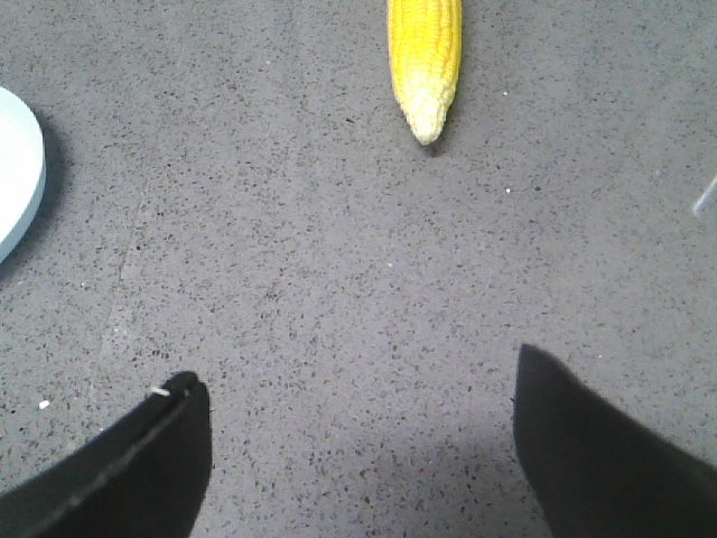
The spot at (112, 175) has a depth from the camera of 34.1 centimetres.
